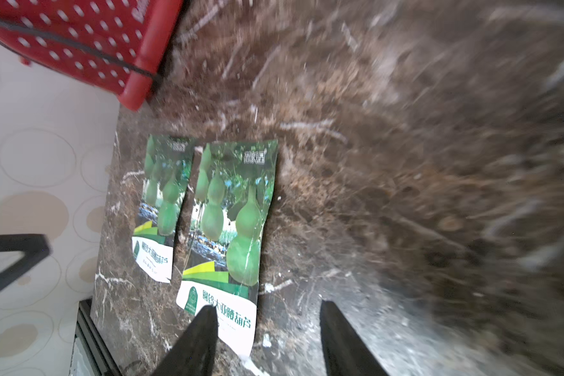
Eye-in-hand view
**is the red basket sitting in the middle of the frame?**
No, it's at the top left.

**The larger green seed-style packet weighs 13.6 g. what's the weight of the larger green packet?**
The larger green packet weighs 13.6 g.

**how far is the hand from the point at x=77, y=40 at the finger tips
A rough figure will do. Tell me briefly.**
It measures 359 mm.

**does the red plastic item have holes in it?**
Yes, its side is perforated with small holes.

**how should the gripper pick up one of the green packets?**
Pinch it gently by an edge so the thin packaging doesn't tear or spill.

